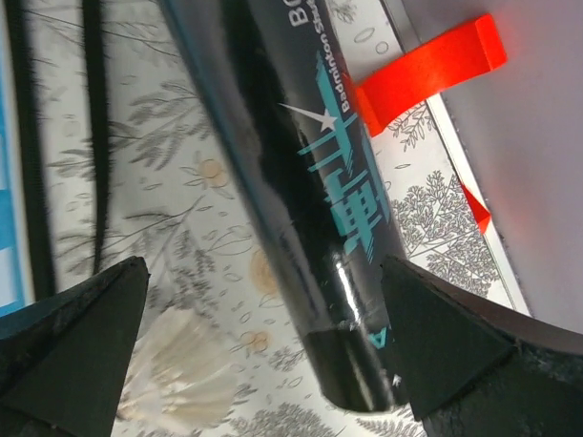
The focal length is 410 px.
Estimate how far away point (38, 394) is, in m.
0.079
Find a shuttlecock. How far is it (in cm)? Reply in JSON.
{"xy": [181, 384], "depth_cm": 25.7}
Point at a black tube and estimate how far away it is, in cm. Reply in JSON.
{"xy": [251, 27], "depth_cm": 14.9}
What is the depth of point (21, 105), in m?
0.201
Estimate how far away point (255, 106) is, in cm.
15.6
